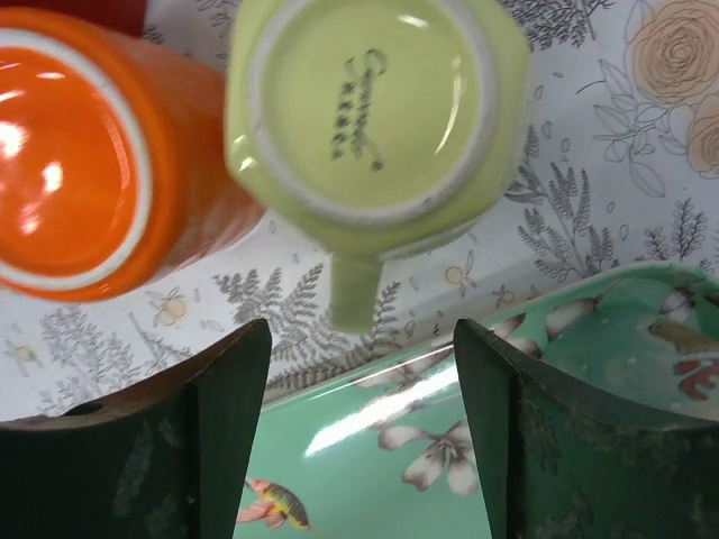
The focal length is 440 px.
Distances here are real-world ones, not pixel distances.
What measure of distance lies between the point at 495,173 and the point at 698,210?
16.0cm

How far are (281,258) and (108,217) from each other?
3.68 inches

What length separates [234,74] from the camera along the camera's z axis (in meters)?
0.085

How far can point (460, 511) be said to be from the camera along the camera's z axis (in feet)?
0.778

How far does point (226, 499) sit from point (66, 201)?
9.3 centimetres

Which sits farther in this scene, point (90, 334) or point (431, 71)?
point (90, 334)

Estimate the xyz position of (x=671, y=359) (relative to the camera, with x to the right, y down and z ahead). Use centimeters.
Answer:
(10.1, 2.8, 14.2)

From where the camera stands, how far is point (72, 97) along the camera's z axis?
0.115 metres

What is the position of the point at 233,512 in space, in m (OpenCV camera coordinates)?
(-0.033, 0.060, 0.109)

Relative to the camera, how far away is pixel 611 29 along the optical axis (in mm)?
174

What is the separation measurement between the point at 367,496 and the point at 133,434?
0.672 ft

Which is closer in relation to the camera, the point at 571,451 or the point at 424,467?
the point at 571,451

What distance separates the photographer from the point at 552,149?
18.8cm

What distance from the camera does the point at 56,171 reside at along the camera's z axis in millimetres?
123

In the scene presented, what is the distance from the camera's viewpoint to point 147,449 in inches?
2.64

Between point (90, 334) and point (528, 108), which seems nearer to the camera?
point (528, 108)

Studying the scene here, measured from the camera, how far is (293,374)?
227 mm
